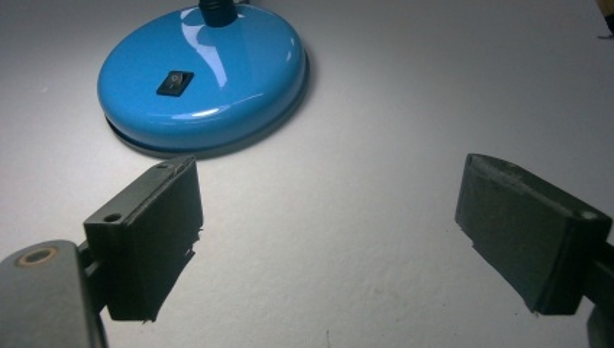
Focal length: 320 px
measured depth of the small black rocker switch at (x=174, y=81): 0.191 metres
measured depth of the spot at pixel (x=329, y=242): 0.154 metres
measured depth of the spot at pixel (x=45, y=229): 0.168 metres
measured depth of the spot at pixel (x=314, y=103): 0.210 metres
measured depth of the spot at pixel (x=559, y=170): 0.169 metres
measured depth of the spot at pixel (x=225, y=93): 0.186 metres
